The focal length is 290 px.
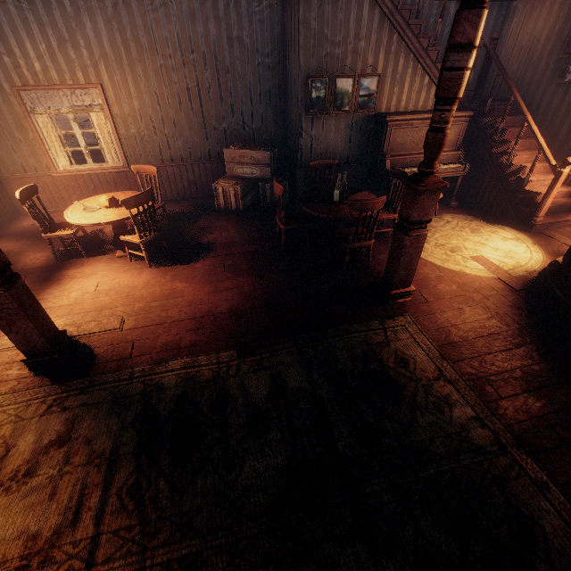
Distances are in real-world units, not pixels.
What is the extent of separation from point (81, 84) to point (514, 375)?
854 centimetres

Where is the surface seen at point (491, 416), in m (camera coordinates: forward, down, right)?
(2.71, 1.24, 1.95)

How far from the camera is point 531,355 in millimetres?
3291

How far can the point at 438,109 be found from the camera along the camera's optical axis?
8.98 ft

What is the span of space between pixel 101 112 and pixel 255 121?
10.7ft

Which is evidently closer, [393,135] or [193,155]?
[393,135]

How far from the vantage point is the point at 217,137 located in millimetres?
6805

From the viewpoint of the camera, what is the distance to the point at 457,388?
2936mm

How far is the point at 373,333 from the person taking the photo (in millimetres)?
3555

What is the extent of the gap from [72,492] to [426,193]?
427cm

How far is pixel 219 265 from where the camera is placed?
488 cm

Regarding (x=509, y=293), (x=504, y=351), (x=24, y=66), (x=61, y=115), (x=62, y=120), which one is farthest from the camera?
(x=61, y=115)

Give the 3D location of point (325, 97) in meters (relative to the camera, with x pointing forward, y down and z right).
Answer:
(5.67, -3.73, 0.79)

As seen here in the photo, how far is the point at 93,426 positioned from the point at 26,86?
21.7ft

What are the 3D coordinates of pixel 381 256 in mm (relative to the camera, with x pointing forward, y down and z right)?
(5023, -510, 1688)

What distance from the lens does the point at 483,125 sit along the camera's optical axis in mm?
6262

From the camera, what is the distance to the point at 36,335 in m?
3.03

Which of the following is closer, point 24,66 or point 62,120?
point 24,66

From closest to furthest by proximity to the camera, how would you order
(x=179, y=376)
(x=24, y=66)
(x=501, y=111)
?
(x=179, y=376)
(x=24, y=66)
(x=501, y=111)

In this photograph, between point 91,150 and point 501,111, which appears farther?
point 91,150

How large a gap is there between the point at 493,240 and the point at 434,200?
123 inches

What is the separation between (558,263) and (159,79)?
26.3ft

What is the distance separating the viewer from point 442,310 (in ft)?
12.9
